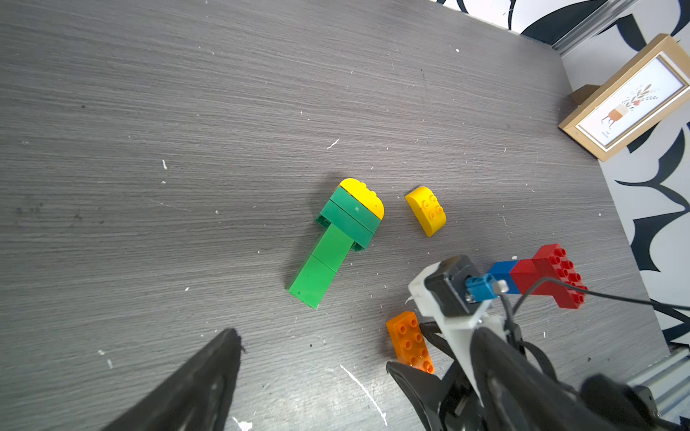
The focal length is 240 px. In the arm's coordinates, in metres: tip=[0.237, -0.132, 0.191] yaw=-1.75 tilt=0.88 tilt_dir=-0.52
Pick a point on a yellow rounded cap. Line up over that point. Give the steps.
Yellow rounded cap: at (363, 198)
Where the gripper would land: (289, 316)
Offset right in the image ≈ 0.071 m
Offset up in the image ≈ 0.120 m
Image right, in the arm's axes = (cos(yaw), sin(yaw)) = (cos(-1.75), sin(-1.75)) = (-0.178, -0.984)
Image up, in the arm's axes = (-sin(yaw), cos(yaw)) = (0.984, -0.178)
Move = offset right × image right + offset up × image up = 0.071 × (-0.178, -0.984) + 0.120 × (0.984, -0.178) = (0.105, -0.091) m
Target = tip + move = (0.237, -0.132) + (0.105, -0.091) = (0.342, -0.223) m
Distance to move = √(0.105² + (-0.091)²) = 0.139 m
Lined up already (within 0.02 m)? 0.139 ≥ 0.02, so no
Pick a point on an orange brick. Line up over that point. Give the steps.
Orange brick: at (408, 341)
Where the gripper would land: (289, 316)
Offset right in the image ≈ 0.129 m
Offset up in the image ≈ -0.025 m
Image right, in the arm's axes = (cos(yaw), sin(yaw)) = (cos(-1.75), sin(-1.75)) = (-0.178, -0.984)
Image up, in the arm's axes = (-sin(yaw), cos(yaw)) = (0.984, -0.178)
Move = offset right × image right + offset up × image up = 0.129 × (-0.178, -0.984) + (-0.025) × (0.984, -0.178) = (-0.048, -0.122) m
Target = tip + move = (0.237, -0.132) + (-0.048, -0.122) = (0.189, -0.254) m
Distance to move = √((-0.048)² + (-0.122)²) = 0.131 m
Lined up already (within 0.02 m)? 0.131 ≥ 0.02, so no
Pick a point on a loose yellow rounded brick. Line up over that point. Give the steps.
Loose yellow rounded brick: at (425, 211)
Where the gripper would land: (289, 316)
Offset right in the image ≈ 0.166 m
Offset up in the image ≈ 0.120 m
Image right, in the arm's axes = (cos(yaw), sin(yaw)) = (cos(-1.75), sin(-1.75)) = (-0.178, -0.984)
Image up, in the arm's axes = (-sin(yaw), cos(yaw)) = (0.984, -0.178)
Move = offset right × image right + offset up × image up = 0.166 × (-0.178, -0.984) + 0.120 × (0.984, -0.178) = (0.089, -0.185) m
Target = tip + move = (0.237, -0.132) + (0.089, -0.185) = (0.326, -0.317) m
Distance to move = √(0.089² + (-0.185)²) = 0.205 m
Lined up already (within 0.02 m)? 0.205 ≥ 0.02, so no
